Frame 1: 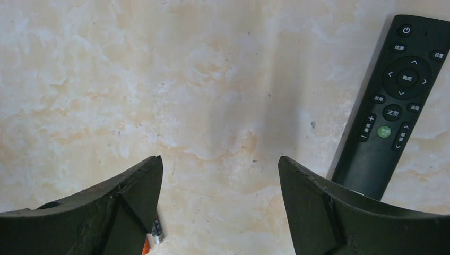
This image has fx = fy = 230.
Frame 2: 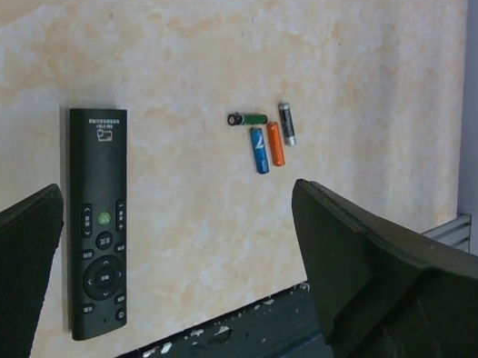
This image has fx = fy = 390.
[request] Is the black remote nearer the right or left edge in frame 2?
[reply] left
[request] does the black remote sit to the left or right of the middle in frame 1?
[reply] right
